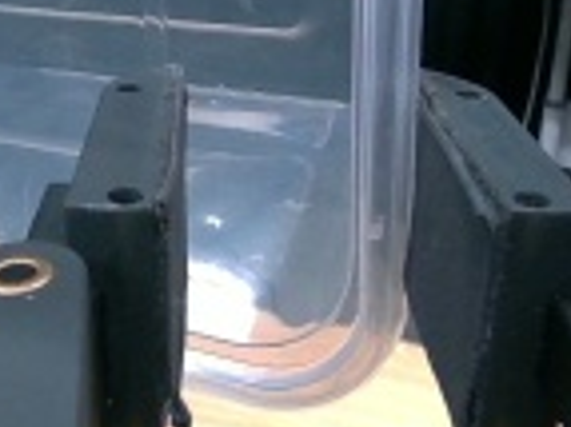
Prompt: Could you check which is nearer to the camera, point <233, 277> or point <481, 293>?
A. point <233, 277>
B. point <481, 293>
Response: B

Prompt: Guess how far point <177, 41> is from the lens.
A. 9 centimeters
B. 6 centimeters
C. 12 centimeters
D. 17 centimeters
Response: D

Prompt: For the log: distance between point <237, 89> and point <425, 425>?
A. 39 centimeters
B. 70 centimeters
Response: A

Prompt: what's the real distance point <245, 257> to point <481, 293>
A. 7 centimeters
B. 11 centimeters
C. 17 centimeters
Response: A

